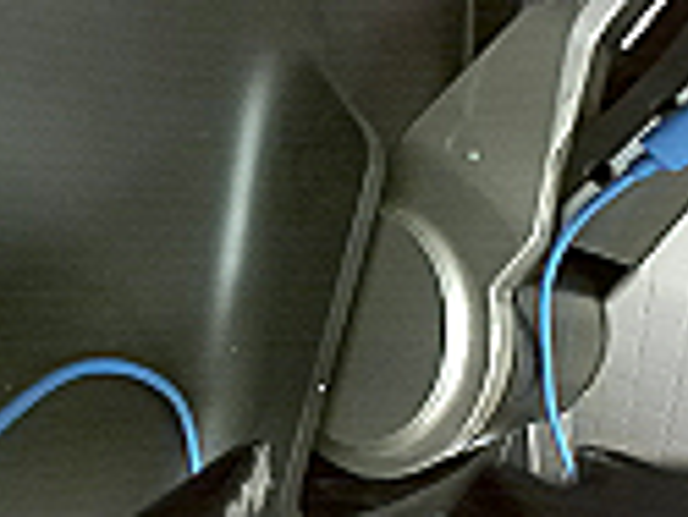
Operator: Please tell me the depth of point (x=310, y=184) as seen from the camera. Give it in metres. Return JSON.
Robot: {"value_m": 0.205}
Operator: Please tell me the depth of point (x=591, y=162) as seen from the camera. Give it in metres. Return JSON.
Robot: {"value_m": 0.181}
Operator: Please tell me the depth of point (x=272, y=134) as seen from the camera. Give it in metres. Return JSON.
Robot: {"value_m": 0.206}
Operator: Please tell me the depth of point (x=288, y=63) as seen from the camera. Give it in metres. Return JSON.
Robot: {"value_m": 0.212}
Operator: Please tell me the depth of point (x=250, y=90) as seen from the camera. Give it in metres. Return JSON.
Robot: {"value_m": 0.201}
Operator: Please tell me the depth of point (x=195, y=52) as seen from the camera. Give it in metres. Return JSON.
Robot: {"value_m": 0.183}
